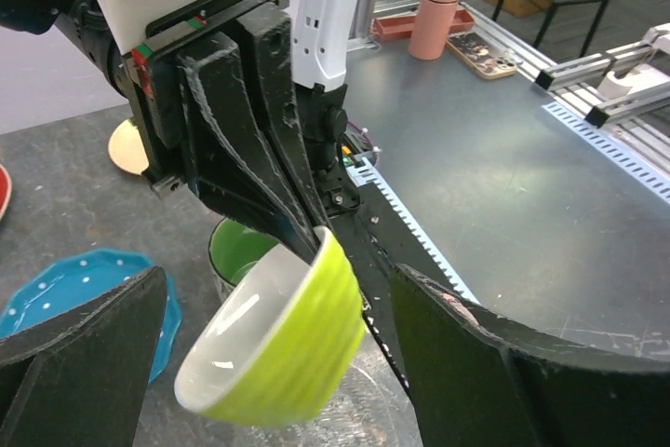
Operator: to avoid bumping into the blue dotted scalloped plate at (85, 275), should the gripper go left or right?
Robot: Right
Operator: When the bowl at (271, 354) is moved to the blue dotted scalloped plate at (85, 275), does it go right or left in the photo?
Robot: Left
Operator: If the gripper picked up the blue dotted scalloped plate at (85, 275), would it bring it closer to the camera or farther from the camera to place it at the bowl at (271, 354)?
Robot: Closer
